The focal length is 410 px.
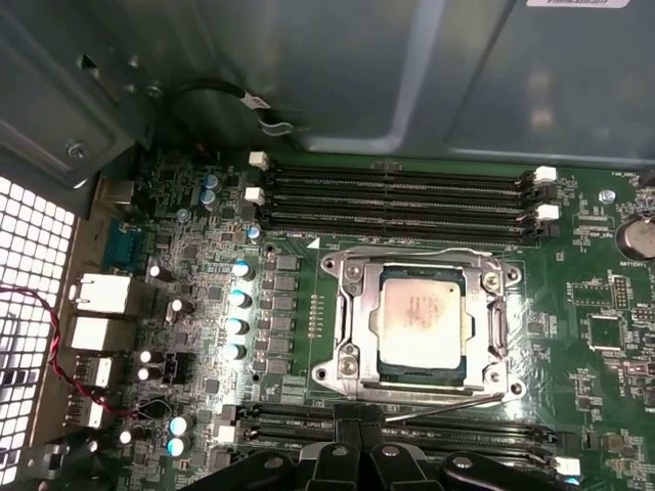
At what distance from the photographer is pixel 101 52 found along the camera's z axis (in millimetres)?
150

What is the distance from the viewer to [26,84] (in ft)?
0.42

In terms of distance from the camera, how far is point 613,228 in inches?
8.35

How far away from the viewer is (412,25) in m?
0.14

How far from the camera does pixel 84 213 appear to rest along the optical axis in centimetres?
19.0

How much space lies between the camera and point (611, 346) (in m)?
0.20

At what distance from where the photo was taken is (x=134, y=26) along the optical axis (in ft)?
0.48

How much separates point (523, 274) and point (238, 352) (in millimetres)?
150

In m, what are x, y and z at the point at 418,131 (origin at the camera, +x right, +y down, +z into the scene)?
(0.046, -0.060, 0.204)

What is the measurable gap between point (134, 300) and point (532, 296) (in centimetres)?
19.7

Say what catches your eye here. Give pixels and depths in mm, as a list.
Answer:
- cpu cover [354, 296]: 204 mm

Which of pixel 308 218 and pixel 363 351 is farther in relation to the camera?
pixel 308 218

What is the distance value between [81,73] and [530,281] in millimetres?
217

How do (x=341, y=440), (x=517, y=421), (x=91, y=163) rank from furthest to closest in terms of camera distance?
1. (x=517, y=421)
2. (x=91, y=163)
3. (x=341, y=440)

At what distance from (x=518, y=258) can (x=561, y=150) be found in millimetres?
61

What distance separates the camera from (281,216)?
21.8cm

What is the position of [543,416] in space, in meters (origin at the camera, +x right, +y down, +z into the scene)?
(0.103, 0.079, 0.191)

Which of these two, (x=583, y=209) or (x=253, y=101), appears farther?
(x=583, y=209)
